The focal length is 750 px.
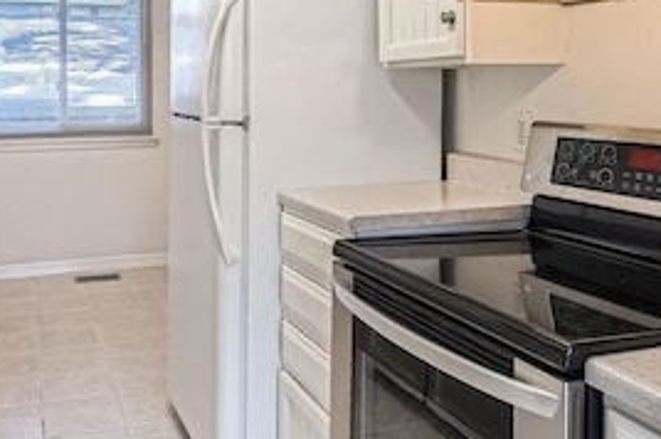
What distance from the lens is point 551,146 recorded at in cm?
198

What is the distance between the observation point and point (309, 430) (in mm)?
2196

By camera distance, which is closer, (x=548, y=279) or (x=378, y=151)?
(x=548, y=279)

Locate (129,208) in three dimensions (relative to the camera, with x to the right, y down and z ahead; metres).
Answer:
(-1.36, -0.09, 5.02)

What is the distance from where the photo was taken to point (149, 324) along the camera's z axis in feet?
13.2

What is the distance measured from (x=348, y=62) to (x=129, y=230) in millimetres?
3124

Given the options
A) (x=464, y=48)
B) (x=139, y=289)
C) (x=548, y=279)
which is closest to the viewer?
(x=548, y=279)

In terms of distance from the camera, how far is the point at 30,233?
4774mm

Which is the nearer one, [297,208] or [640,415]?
[640,415]

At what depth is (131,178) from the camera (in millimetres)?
5001

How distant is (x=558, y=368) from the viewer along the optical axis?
1173mm

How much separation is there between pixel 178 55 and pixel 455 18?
1091mm

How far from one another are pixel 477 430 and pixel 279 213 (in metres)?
1.06

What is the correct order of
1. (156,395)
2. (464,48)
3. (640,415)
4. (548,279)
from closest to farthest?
1. (640,415)
2. (548,279)
3. (464,48)
4. (156,395)

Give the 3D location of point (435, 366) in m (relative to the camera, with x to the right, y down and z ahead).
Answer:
(0.18, 0.26, 1.46)

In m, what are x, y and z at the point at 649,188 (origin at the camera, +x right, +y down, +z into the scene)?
(0.68, -0.08, 1.71)

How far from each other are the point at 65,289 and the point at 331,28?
118 inches

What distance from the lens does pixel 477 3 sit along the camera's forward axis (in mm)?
1967

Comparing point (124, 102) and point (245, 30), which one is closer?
point (245, 30)

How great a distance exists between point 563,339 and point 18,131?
4.28 meters

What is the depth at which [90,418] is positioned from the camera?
9.66ft

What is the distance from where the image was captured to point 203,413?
2.54m

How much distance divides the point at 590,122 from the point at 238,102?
3.20ft
